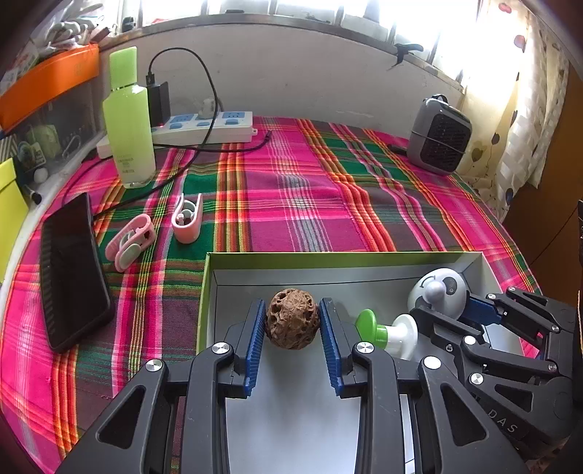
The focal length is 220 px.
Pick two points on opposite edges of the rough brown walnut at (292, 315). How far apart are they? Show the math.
True size ~ 3.3 cm
Edges: (290, 349), (295, 288)
Size in the image = sqrt((295 - 290)**2 + (349 - 288)**2) = 61 px
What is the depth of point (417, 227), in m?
0.220
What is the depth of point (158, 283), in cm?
13.6
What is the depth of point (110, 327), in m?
0.109
